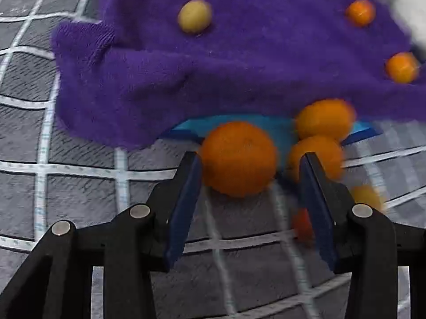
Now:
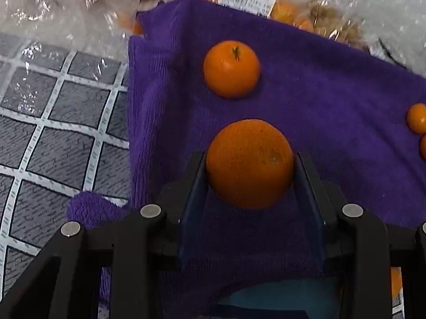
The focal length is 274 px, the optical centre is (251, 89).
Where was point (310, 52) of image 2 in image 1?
out of view
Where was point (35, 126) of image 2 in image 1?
[24, 21]
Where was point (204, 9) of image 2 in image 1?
out of view
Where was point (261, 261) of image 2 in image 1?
[205, 59]
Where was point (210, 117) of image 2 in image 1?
[165, 1]
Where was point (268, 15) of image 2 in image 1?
out of view
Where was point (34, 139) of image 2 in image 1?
[23, 28]
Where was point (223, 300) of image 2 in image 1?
[181, 125]
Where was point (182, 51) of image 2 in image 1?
out of view
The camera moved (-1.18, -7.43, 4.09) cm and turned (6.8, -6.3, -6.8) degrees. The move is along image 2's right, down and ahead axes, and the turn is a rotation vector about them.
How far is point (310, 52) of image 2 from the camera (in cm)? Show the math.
In image 1: out of view, so can't triangulate
Estimated depth ~ 26.5 cm
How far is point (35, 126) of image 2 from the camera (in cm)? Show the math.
In image 1: (24, 21)
Lens distortion: too large to triangulate
Estimated depth ~ 13.1 cm
